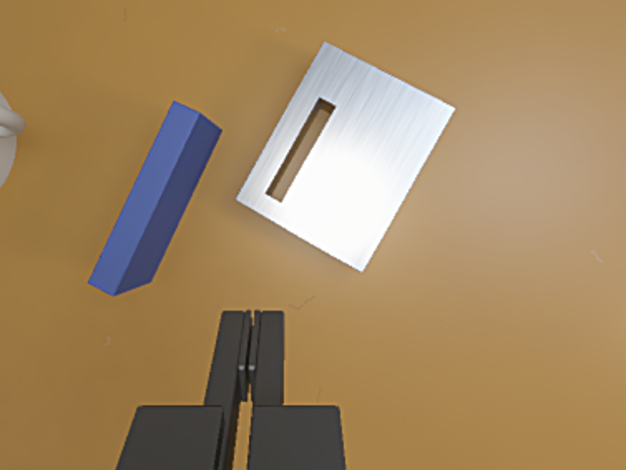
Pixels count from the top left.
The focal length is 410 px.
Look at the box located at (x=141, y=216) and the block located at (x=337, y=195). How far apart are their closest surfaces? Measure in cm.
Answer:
3.0 centimetres.
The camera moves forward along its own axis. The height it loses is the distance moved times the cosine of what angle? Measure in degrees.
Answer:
4°.
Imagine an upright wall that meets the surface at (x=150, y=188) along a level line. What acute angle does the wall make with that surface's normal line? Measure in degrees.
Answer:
1°.
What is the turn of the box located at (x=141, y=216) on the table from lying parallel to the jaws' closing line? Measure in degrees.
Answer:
65°.
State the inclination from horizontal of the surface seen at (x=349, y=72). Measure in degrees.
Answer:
0°.
